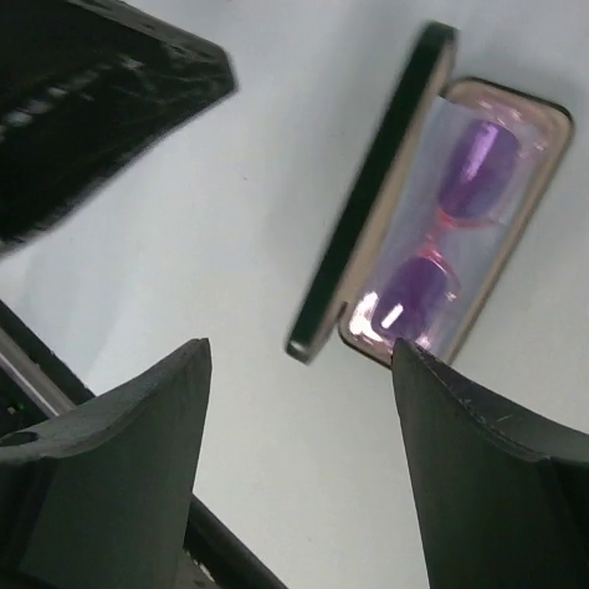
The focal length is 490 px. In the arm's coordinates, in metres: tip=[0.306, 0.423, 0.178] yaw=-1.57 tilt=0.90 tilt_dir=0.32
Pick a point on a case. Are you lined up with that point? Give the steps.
Case: at (465, 154)
Where the gripper would land if lowered straight down: (390, 312)
Error right in the picture ≈ 0.039 m
Error up in the picture ≈ 0.084 m
Picture right, in the arm's axes = (cos(yaw), sin(yaw)) = (cos(-1.57), sin(-1.57)) = (0.001, -1.000)
Picture up, in the arm's axes = (-sin(yaw), cos(yaw)) = (1.000, 0.001)
Move = error right × picture right + error up × picture up = 0.039 × (0.001, -1.000) + 0.084 × (1.000, 0.001) = (0.084, -0.039) m
New position = tip + move = (0.306, 0.423) + (0.084, -0.039) = (0.390, 0.384) m
Distance to move = √(0.084² + (-0.039)²) = 0.093 m
Lined up (within 0.02 m)? 0.093 ≥ 0.02, so no
